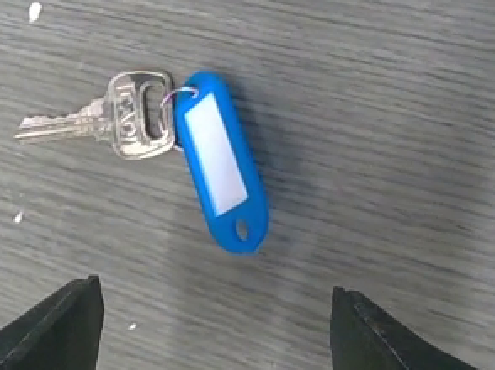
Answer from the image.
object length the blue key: 48 millimeters.
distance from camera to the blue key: 163 millimeters.
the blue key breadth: 16 millimeters.
